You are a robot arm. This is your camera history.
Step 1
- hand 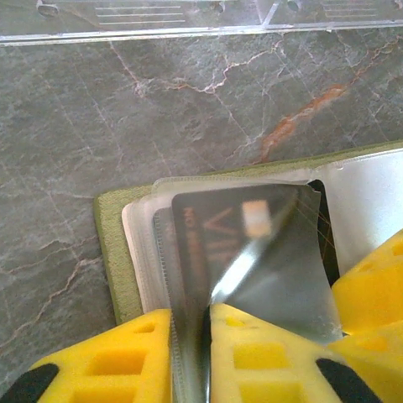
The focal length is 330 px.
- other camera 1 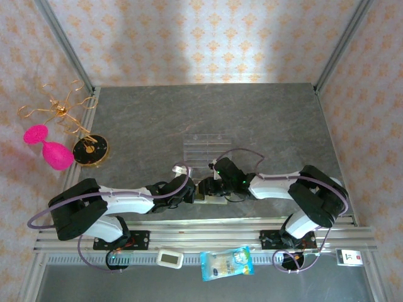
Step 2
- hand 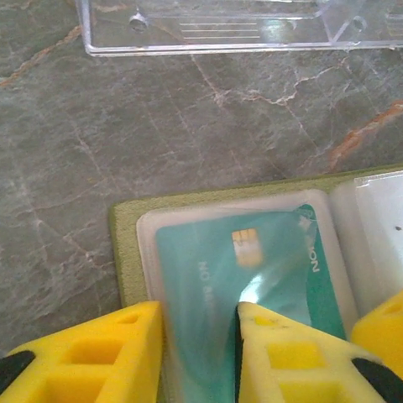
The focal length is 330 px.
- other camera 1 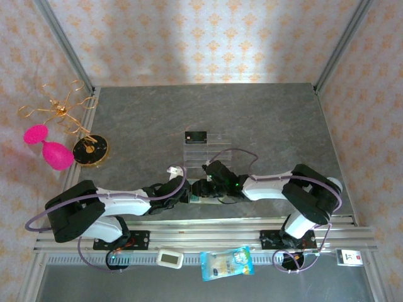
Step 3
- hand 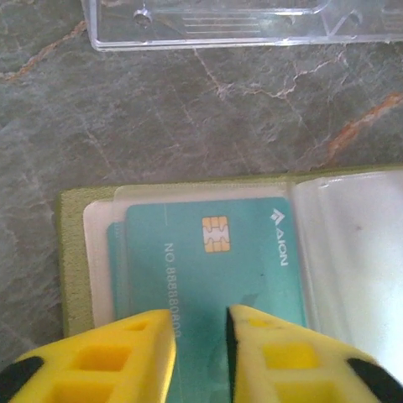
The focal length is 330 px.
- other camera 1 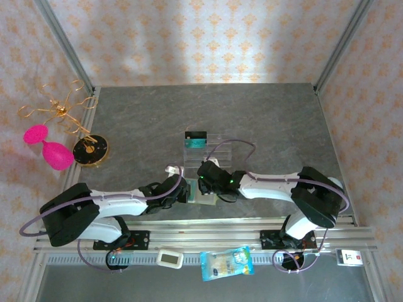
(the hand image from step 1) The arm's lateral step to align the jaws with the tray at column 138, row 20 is 0.8 inches to the left.
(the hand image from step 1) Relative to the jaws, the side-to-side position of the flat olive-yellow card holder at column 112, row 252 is 1.0 inches to the left.
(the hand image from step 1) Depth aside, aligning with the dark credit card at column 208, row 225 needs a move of 0.2 inches to the right and 0.8 inches up.
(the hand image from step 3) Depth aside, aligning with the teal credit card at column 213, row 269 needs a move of 0.2 inches to the right and 0.4 inches up.
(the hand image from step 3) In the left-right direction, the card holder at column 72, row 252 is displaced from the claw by 1.4 inches to the left.
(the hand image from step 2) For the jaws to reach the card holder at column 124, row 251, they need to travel 0.8 inches to the left, 0.6 inches up and 0.5 inches forward.
